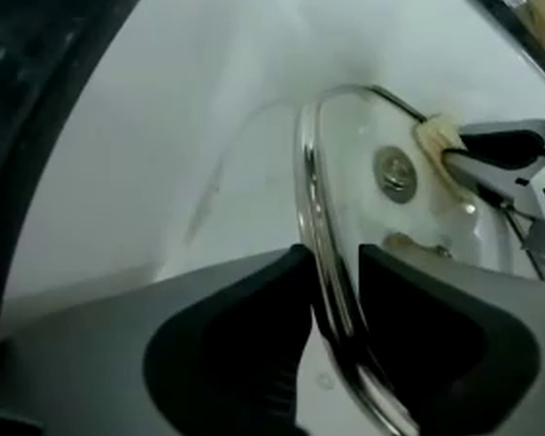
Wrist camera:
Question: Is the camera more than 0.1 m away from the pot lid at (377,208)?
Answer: Yes

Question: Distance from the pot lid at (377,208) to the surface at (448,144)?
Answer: 0.099 m

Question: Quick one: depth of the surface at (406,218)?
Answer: 0.267 m

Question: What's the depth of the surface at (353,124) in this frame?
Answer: 0.248 m

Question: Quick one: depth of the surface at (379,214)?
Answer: 0.253 m

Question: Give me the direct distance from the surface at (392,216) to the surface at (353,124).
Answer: 0.092 m

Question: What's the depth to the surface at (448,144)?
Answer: 0.249 m

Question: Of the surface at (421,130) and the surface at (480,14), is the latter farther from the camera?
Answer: No

